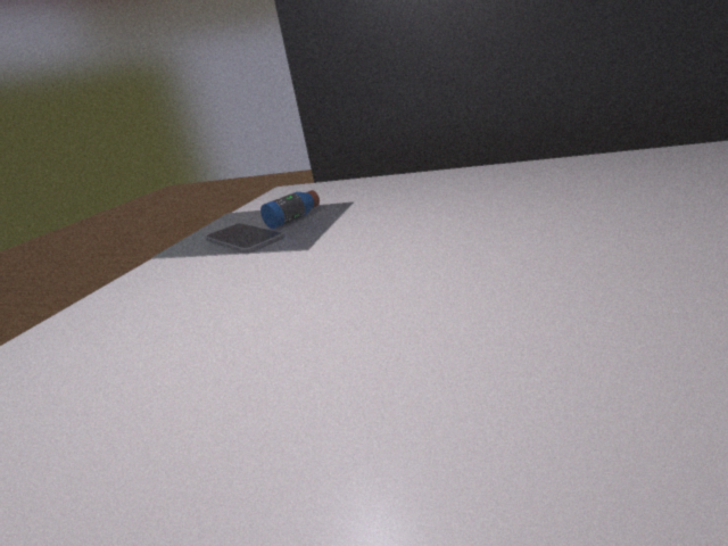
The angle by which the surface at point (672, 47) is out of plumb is 0 degrees.
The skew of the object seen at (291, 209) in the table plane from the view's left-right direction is 47 degrees.
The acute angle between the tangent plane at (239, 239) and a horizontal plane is 0 degrees.
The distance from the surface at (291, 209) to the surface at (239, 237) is 0.097 metres.
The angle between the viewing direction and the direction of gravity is 66 degrees.
